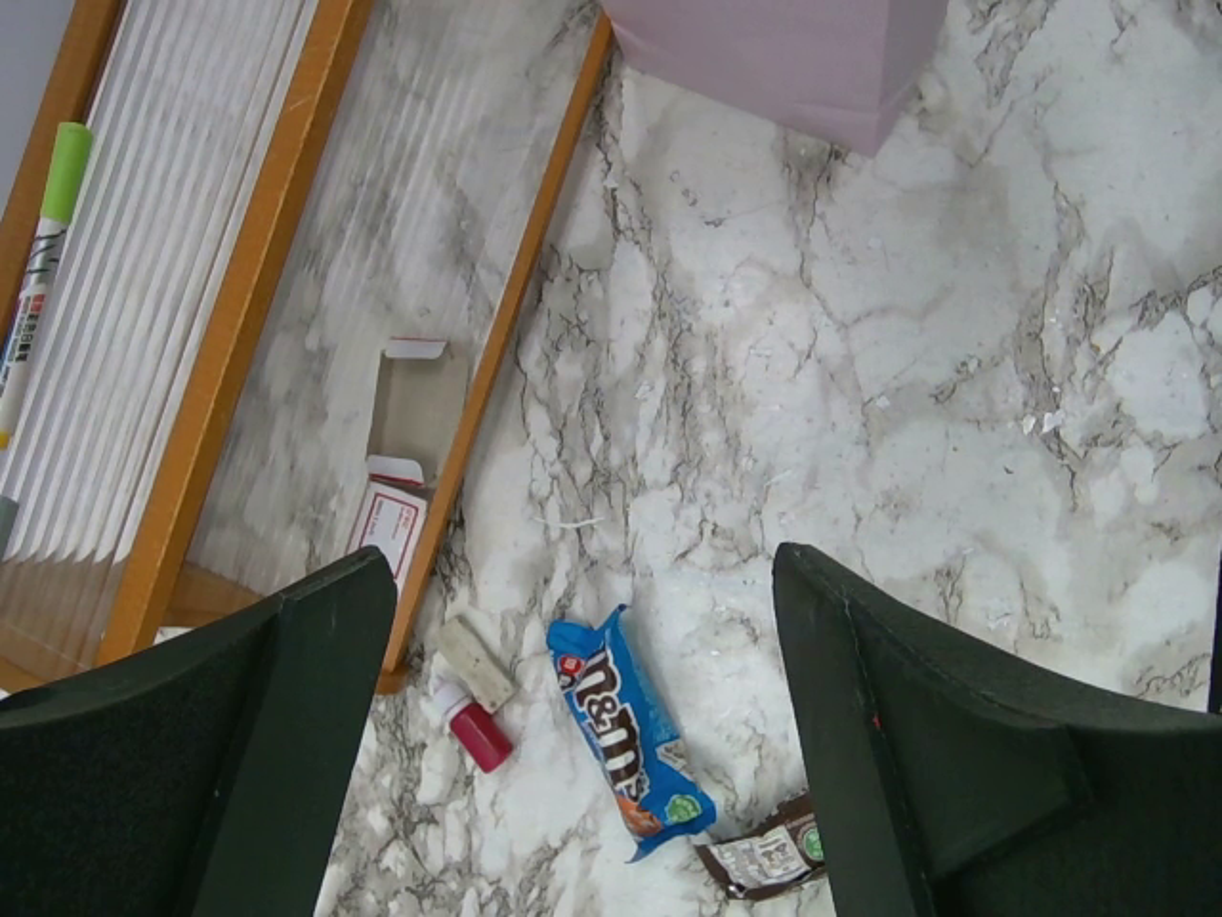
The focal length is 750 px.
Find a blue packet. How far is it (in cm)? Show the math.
Location: (617, 707)
Edge pixels: (587, 627), (674, 835)
Size in pixels = √((674 - 587)² + (835 - 627)²) = 225 px
Actual size ≈ 10.9 cm
Depth = focal length · actual size / size in pixels = 750 · 10.9 / 225 = 36.3 cm
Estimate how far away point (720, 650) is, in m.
0.384
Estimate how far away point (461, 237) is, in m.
0.442
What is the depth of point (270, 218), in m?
0.287
